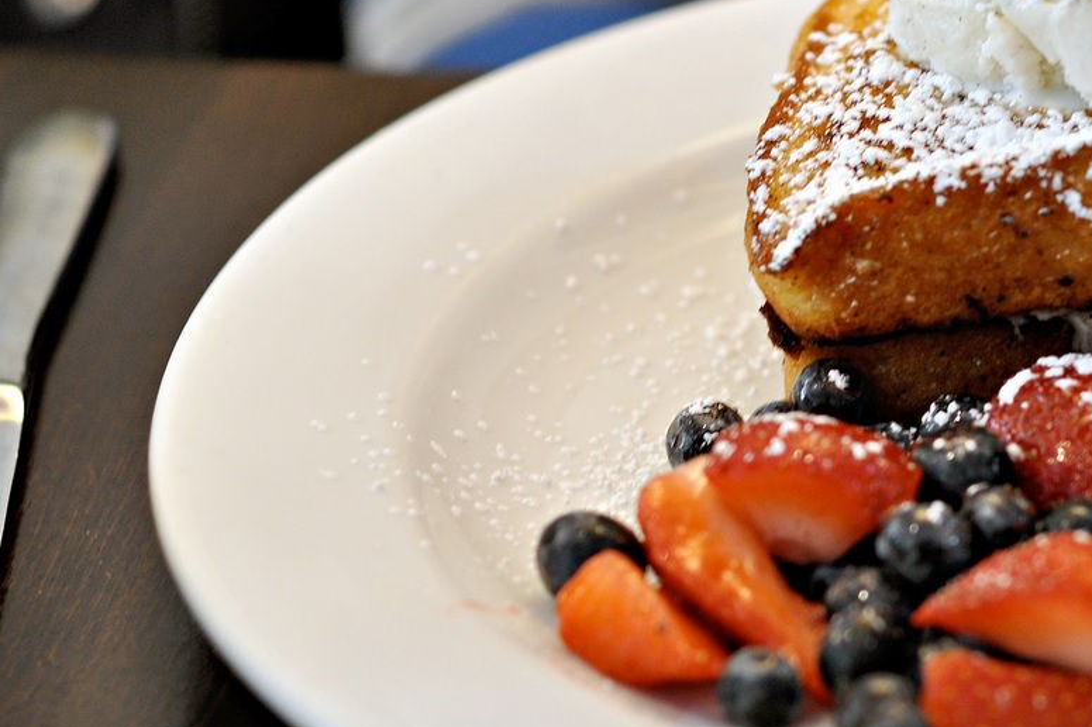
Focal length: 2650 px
Next: overall length of the blueberry near [582, 544]. Give it in inches.
Answer:
0.5 inches
If I'm looking through this camera, how far away is the blueberry near [582, 544] (inches)?
Answer:
14.2 inches
How far back from the lens is the strawberry near [1046, 719] (inches)?
Answer:
12.8 inches
how far apart the strawberry near [1046, 719] and the blueberry near [582, 544]
Give it in inches.
Answer:
2.9 inches
